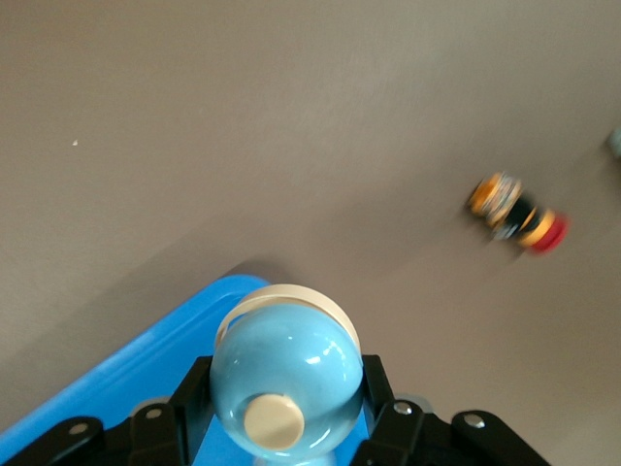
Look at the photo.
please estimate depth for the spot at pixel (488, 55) About 32.9 centimeters.
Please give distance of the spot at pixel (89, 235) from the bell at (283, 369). About 24.2 centimeters.
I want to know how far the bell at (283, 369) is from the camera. About 12.2 centimeters.
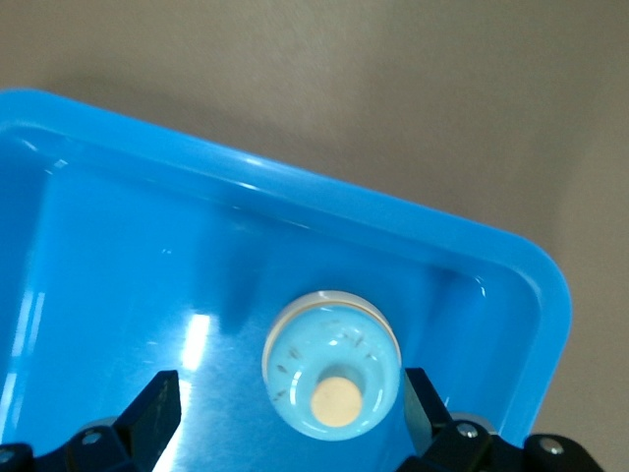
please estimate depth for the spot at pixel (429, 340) About 18.8 centimeters.
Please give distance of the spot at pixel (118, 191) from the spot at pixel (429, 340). About 16.6 centimeters.
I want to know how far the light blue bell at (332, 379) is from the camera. About 14.6 centimeters.
